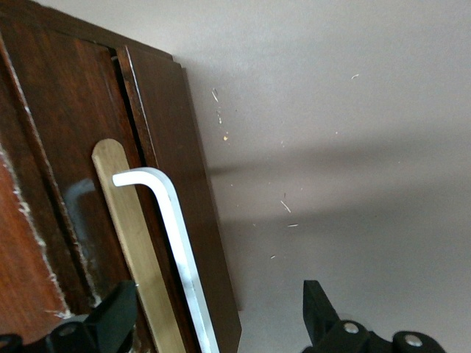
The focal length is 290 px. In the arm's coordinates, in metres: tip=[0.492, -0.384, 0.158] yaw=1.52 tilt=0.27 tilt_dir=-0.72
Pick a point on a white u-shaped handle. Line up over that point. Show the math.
White u-shaped handle: pixel (176, 243)
Where the gripper would land: (253, 192)
Error right in the picture ≈ -0.027 m
Error up in the picture ≈ 0.023 m (measured parallel to the ground, though from here the point appears below the landing spot)
Picture right, in the arm's axes = (cos(yaw), sin(yaw)) = (cos(1.52), sin(1.52)) = (0.051, 0.999)
Picture up, in the arm's axes = (-sin(yaw), cos(yaw)) = (-0.999, 0.051)
Move = error right * picture right + error up * picture up = -0.027 * (0.051, 0.999) + 0.023 * (-0.999, 0.051) = (-0.024, -0.026) m
Target = tip + move = (0.492, -0.384) + (-0.024, -0.026) = (0.468, -0.410) m
Length of the move = sqrt((-0.024)^2 + (-0.026)^2) = 0.035 m
Lined up to begin with (within 0.02 m)? 0.035 >= 0.02, so no
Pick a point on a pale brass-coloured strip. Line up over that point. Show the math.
Pale brass-coloured strip: pixel (136, 235)
Where the gripper would land: (253, 192)
Error right in the picture ≈ -0.056 m
Error up in the picture ≈ 0.022 m (measured parallel to the ground, though from here the point appears below the landing spot)
Picture right, in the arm's axes = (cos(yaw), sin(yaw)) = (cos(1.52), sin(1.52)) = (0.051, 0.999)
Picture up, in the arm's axes = (-sin(yaw), cos(yaw)) = (-0.999, 0.051)
Move = error right * picture right + error up * picture up = -0.056 * (0.051, 0.999) + 0.022 * (-0.999, 0.051) = (-0.025, -0.055) m
Target = tip + move = (0.492, -0.384) + (-0.025, -0.055) = (0.467, -0.439) m
Length of the move = sqrt((-0.025)^2 + (-0.055)^2) = 0.060 m
Lined up to begin with (within 0.02 m)? 0.060 >= 0.02, so no
